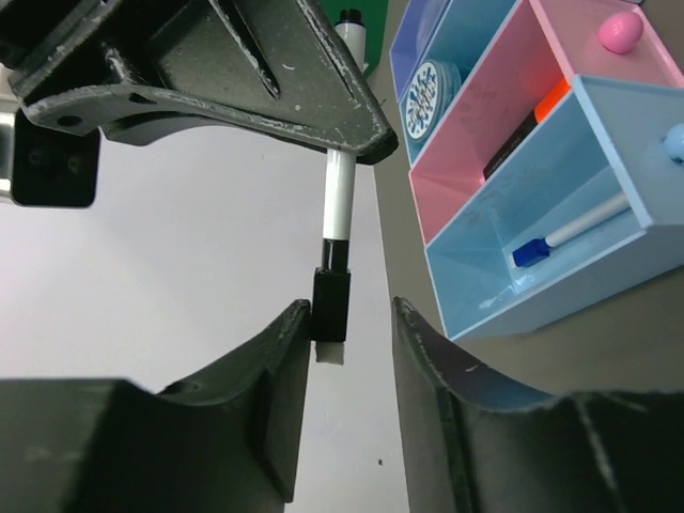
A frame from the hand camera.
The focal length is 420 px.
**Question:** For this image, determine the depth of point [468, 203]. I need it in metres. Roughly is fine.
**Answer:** 0.27 m

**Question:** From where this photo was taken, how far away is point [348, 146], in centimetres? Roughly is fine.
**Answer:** 13 cm

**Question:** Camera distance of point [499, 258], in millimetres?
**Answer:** 334 mm

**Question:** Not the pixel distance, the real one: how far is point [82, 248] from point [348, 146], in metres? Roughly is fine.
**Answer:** 0.51 m

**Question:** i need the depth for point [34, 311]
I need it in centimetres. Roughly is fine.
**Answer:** 47 cm

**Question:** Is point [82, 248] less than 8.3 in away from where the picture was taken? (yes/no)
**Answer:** no

